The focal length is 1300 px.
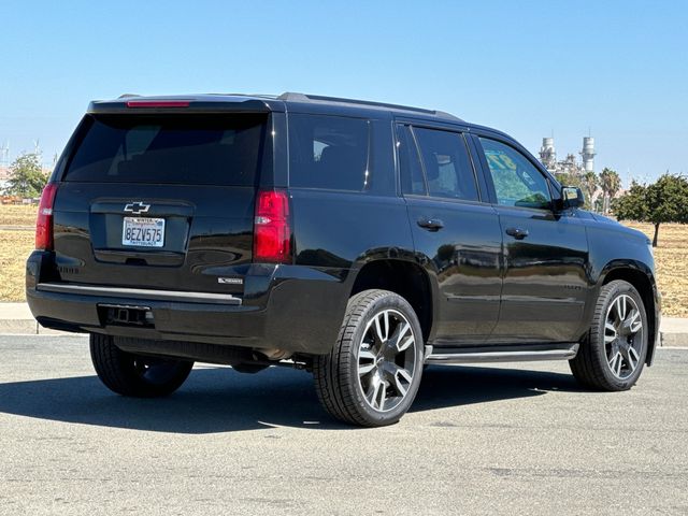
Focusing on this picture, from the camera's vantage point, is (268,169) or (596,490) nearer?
(596,490)

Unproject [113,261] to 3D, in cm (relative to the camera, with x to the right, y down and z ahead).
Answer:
(-133, 2, 753)

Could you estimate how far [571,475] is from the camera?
20.7 feet

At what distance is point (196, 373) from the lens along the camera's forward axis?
1045 centimetres

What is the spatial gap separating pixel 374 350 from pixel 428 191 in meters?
1.12

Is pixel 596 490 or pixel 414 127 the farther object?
pixel 414 127

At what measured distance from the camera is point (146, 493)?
5586 millimetres

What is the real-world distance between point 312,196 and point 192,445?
5.01ft

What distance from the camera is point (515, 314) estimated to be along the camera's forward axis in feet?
28.6

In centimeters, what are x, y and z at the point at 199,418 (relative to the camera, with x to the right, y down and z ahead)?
(-88, 98, 792)

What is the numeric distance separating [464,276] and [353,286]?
3.06 ft

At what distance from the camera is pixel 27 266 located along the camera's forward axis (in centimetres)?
799

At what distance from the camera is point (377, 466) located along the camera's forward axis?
21.0ft

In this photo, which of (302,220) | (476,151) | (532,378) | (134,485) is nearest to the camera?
(134,485)

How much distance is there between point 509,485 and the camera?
19.7ft

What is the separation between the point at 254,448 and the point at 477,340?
2.24 metres

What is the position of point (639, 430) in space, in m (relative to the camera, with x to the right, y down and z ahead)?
(1.78, 1.04, 7.84)

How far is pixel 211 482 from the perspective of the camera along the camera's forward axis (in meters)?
5.88

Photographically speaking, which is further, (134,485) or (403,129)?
(403,129)

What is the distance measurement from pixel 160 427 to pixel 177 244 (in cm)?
109

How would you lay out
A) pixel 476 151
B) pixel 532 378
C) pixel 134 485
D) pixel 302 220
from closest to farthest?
pixel 134 485 < pixel 302 220 < pixel 476 151 < pixel 532 378

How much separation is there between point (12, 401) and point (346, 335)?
97.5 inches

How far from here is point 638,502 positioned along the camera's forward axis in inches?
225
